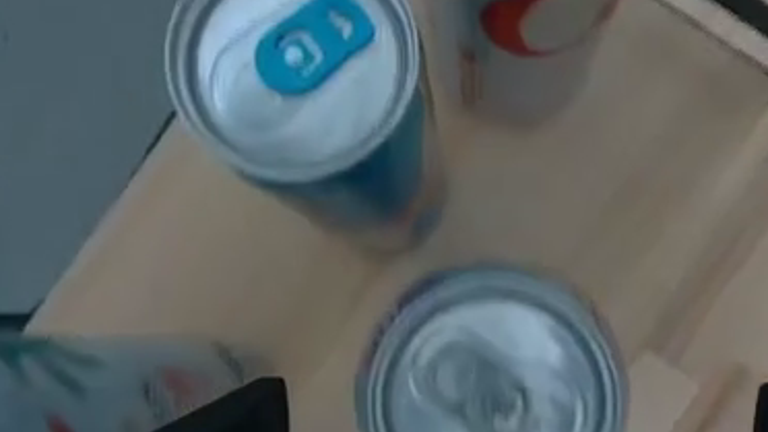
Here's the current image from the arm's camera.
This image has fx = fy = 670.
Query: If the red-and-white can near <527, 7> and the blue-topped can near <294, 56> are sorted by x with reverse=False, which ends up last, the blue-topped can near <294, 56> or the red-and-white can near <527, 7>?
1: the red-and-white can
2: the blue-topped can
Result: 1
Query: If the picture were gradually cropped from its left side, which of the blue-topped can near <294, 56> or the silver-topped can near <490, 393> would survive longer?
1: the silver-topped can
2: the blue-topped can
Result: 1
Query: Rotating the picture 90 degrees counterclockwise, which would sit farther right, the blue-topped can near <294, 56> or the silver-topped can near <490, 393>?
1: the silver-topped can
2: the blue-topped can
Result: 1
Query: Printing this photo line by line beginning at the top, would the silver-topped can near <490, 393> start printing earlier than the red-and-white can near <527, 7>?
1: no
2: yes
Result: 1
